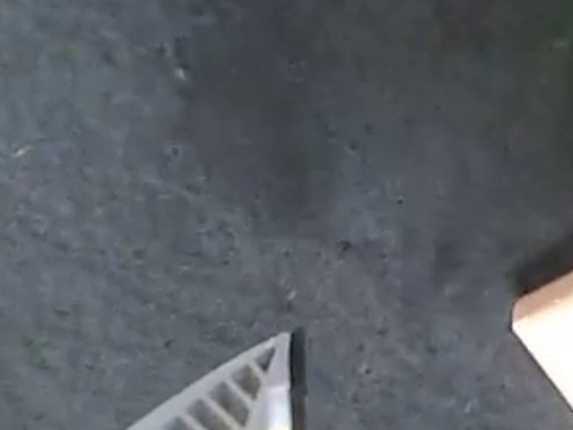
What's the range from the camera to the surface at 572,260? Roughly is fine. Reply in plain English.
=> The surface at 572,260 sits 13 centimeters from the camera.
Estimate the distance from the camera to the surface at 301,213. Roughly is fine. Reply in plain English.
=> Seen from the camera, the surface at 301,213 lies at a depth of 13 centimeters.
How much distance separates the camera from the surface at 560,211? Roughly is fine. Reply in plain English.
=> In camera coordinates, the surface at 560,211 has a depth of 12 centimeters.
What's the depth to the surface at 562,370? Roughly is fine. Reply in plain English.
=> Seen from the camera, the surface at 562,370 lies at a depth of 13 centimeters.
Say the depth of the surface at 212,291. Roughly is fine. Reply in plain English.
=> The distance between the lens and the surface at 212,291 is 14 centimeters.
